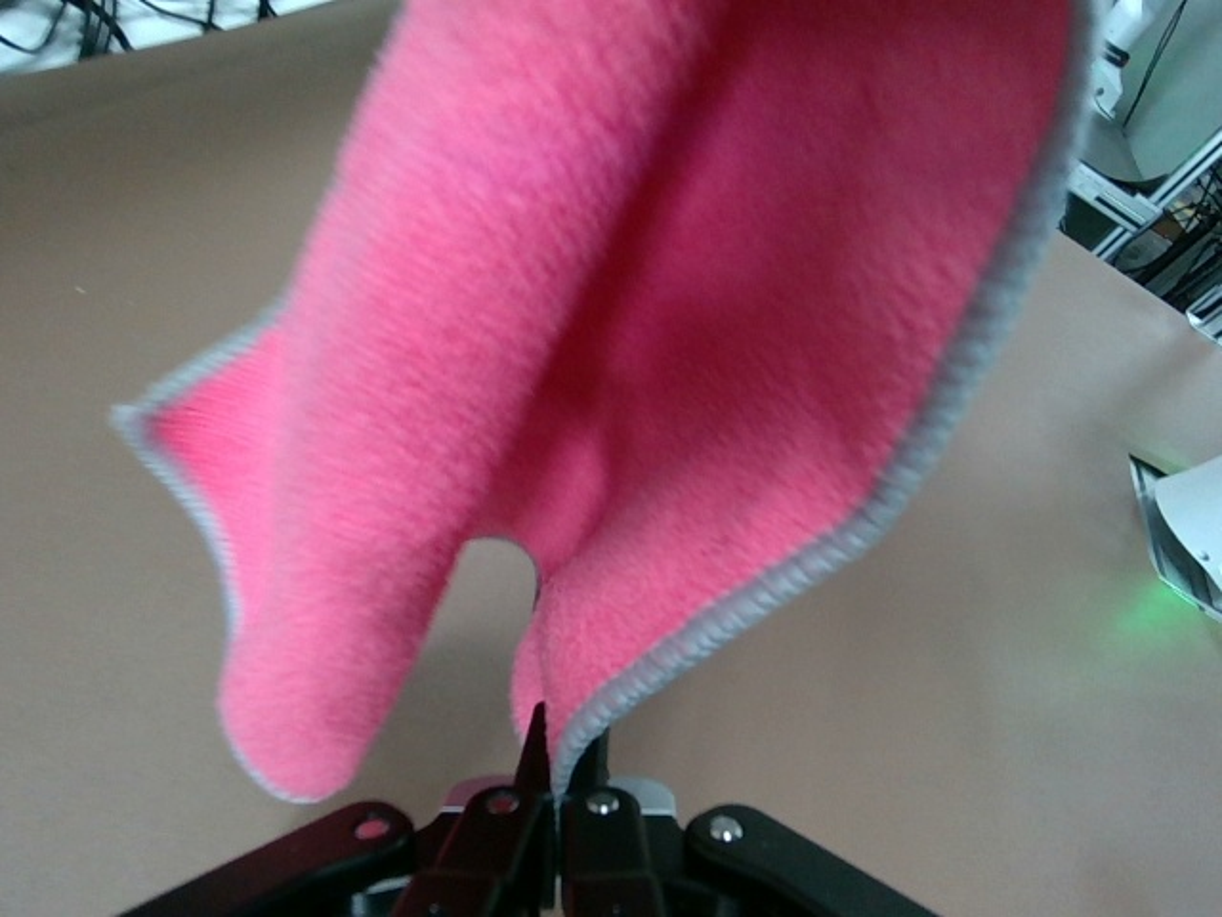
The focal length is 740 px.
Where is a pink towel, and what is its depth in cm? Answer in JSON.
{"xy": [671, 363], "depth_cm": 12.4}
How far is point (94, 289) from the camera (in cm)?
39.2
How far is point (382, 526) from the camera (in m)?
0.12
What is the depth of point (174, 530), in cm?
33.4
